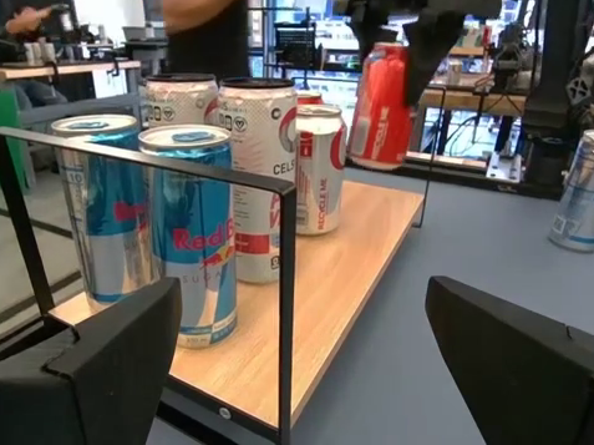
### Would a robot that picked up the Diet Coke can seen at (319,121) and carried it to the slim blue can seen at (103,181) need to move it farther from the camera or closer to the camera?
Closer

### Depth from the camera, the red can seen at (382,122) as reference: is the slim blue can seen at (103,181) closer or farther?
Closer

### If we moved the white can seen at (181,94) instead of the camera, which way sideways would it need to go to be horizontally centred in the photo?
Right

